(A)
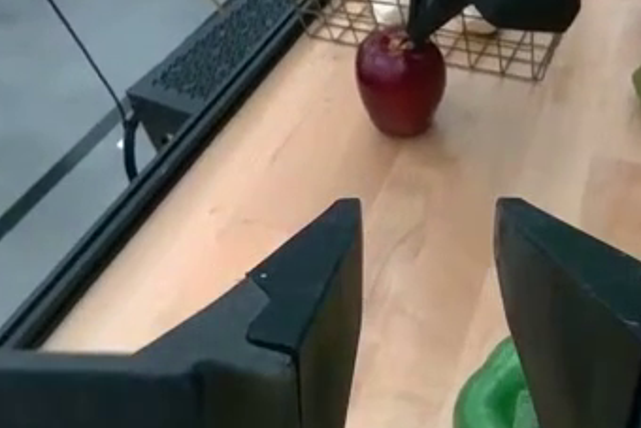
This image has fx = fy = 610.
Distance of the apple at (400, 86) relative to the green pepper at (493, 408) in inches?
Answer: 9.7 inches
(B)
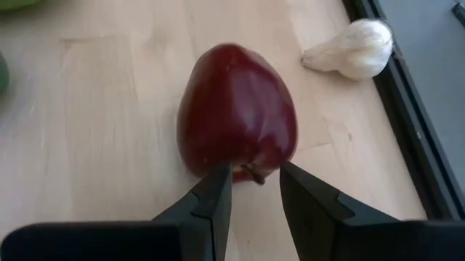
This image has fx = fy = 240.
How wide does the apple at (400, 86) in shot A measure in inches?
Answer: 2.6 inches
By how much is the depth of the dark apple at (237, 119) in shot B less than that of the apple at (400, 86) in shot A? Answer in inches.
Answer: 13.3 inches
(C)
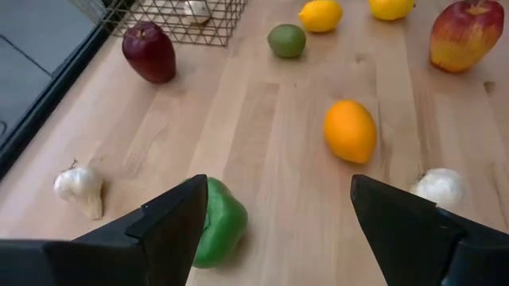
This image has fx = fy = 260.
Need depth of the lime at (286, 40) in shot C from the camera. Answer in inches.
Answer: 15.3 inches
